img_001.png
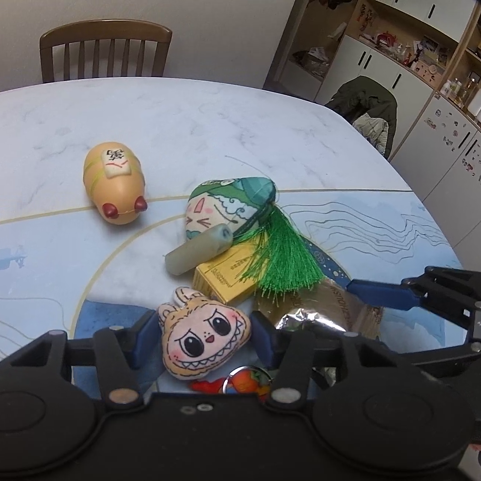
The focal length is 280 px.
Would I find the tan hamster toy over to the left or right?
Left
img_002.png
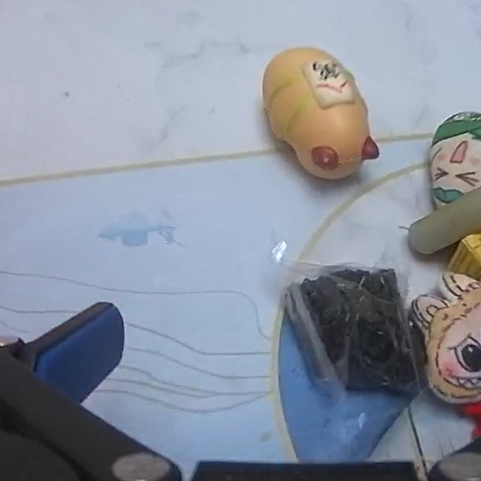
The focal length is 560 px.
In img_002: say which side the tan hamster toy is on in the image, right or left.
Right
